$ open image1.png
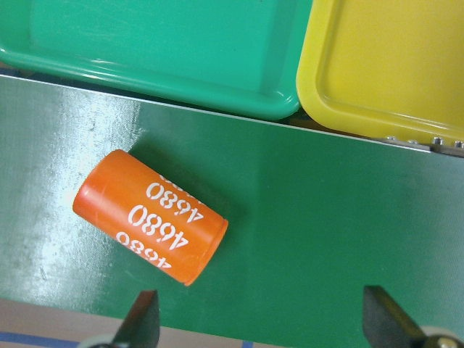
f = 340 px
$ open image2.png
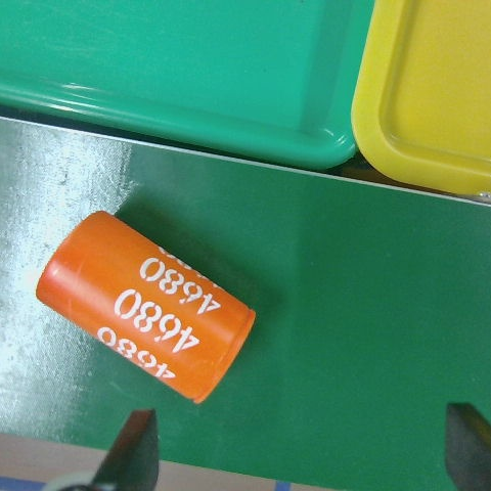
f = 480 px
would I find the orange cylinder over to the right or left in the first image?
Left.
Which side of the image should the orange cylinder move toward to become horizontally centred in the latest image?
Right.
